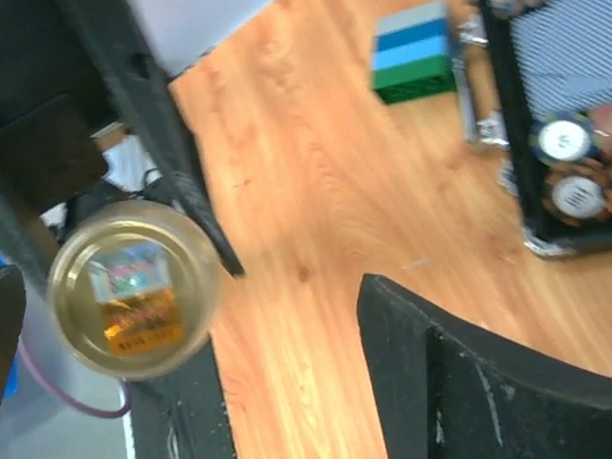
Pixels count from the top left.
Which one's nearer, the surface at (231, 449) or the surface at (177, 360)? Reply in plain English.
The surface at (231, 449) and the surface at (177, 360) differ in depth, and the closer of them is the surface at (177, 360).
How far away from the viewer does the surface at (438, 68) sit (cm)? Reply in plain English.
In camera coordinates, the surface at (438, 68) has a depth of 49.2 cm.
How much distance separates the camera from the surface at (407, 400) (cm)? Reply in plain English.
The camera depth at the surface at (407, 400) is 11.5 cm.
Please estimate how far the surface at (407, 400) lies from the surface at (580, 298). Answer in cm. Reply in plain English.
The distance of the surface at (407, 400) from the surface at (580, 298) is about 33.9 cm.
Which of the surface at (455, 413) and the surface at (580, 298) is at the greater distance from the camera? Reply in plain English.
Of the surface at (455, 413) and the surface at (580, 298), the more remote from the camera is the surface at (580, 298).
